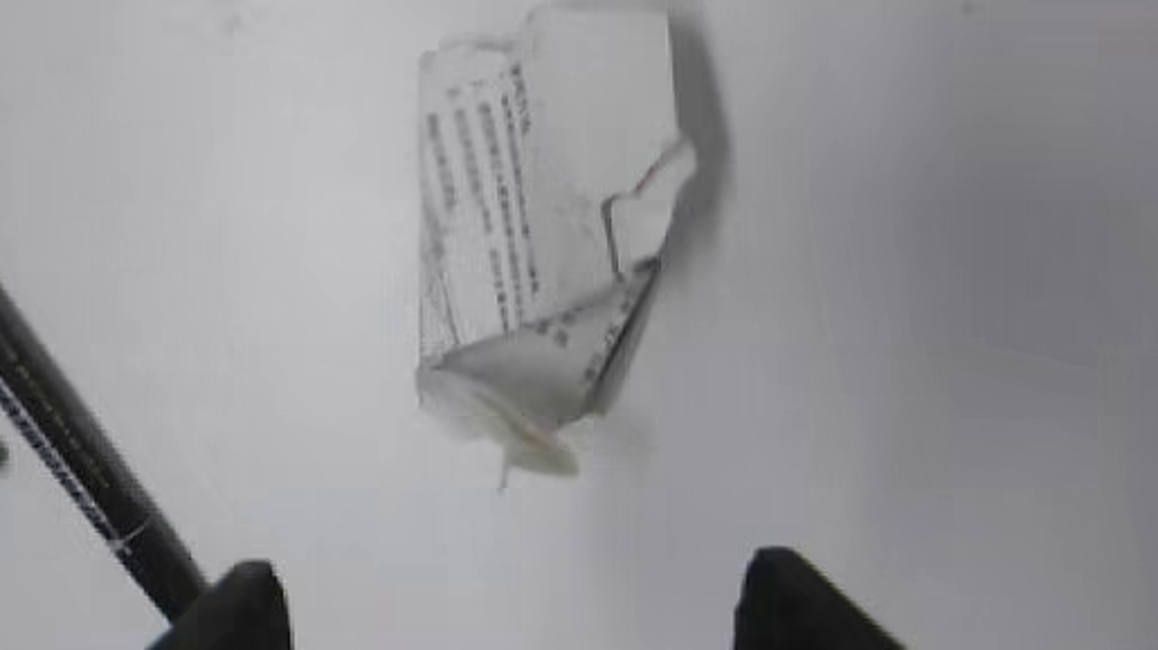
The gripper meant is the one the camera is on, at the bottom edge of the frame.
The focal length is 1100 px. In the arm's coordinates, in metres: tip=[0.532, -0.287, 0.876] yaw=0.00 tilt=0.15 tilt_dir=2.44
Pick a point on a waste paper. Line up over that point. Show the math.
Waste paper: at (545, 228)
Where the gripper would land: (561, 385)
Error right in the picture ≈ -0.003 m
Error up in the picture ≈ 0.032 m
Picture right, in the arm's axes = (cos(yaw), sin(yaw)) = (cos(0.00), sin(0.00)) = (1.000, 0.000)
Picture up, in the arm's axes = (-sin(yaw), cos(yaw)) = (0.000, 1.000)
Move = error right * picture right + error up * picture up = -0.003 * (1.000, 0.000) + 0.032 * (0.000, 1.000) = (-0.003, 0.032) m
Goal = tip + move = (0.532, -0.287) + (-0.003, 0.032) = (0.529, -0.255) m
Length of the move = sqrt((-0.003)^2 + 0.032^2) = 0.032 m
Lined up before the move (within 0.02 m)? 0.032 >= 0.02, so no
